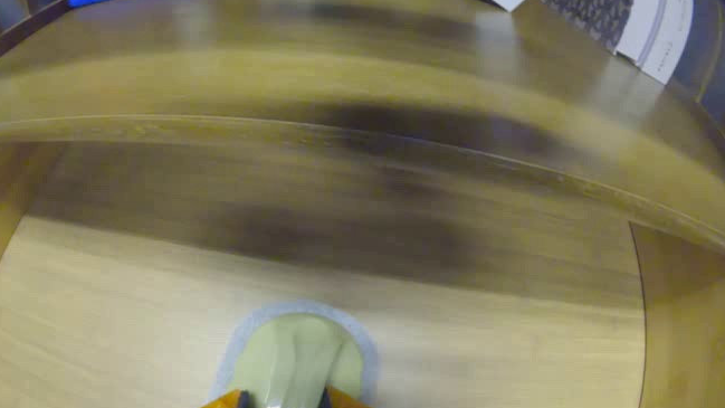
| distance camera to pixel <22, 335> | 13 centimetres. |
| nearest pick (pixel <118, 34>, pixel <396, 152>) | Pixel <396, 152>. |
| closer one (pixel <39, 350>, pixel <564, 256>) | Pixel <39, 350>. |
